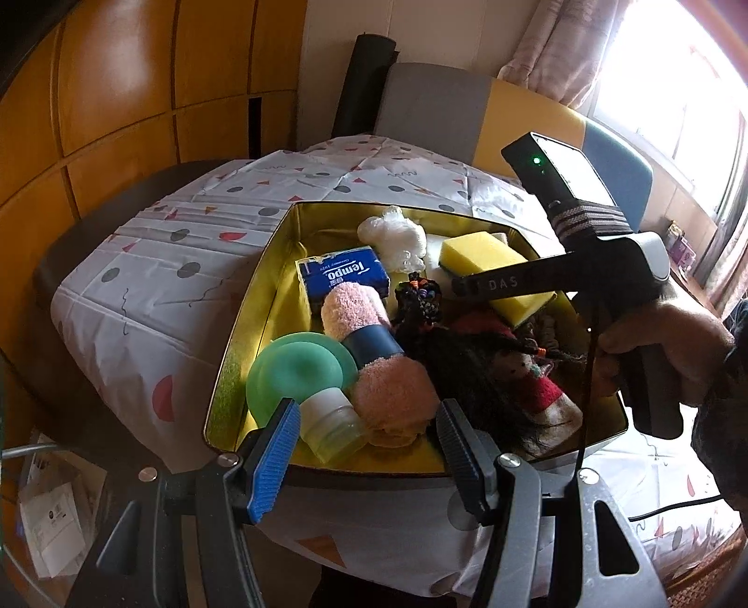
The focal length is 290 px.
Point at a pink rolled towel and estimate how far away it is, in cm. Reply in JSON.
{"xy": [370, 336], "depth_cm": 18.9}
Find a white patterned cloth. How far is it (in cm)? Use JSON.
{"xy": [154, 280], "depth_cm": 25.5}
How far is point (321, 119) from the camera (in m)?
1.13
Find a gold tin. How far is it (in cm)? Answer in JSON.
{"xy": [253, 299], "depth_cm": 19.4}
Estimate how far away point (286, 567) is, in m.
0.13
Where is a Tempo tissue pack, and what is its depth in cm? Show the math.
Pixel: (344, 276)
Edge pixels: (305, 288), (383, 268)
Span in the image = sqrt((383 - 305)^2 + (288 - 268)^2) = 81 px
Actual span ≈ 6.9 cm
Distance = focal length * actual span / span in the image = 290 * 6.9 / 81 = 24.7 cm
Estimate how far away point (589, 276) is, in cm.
11.9
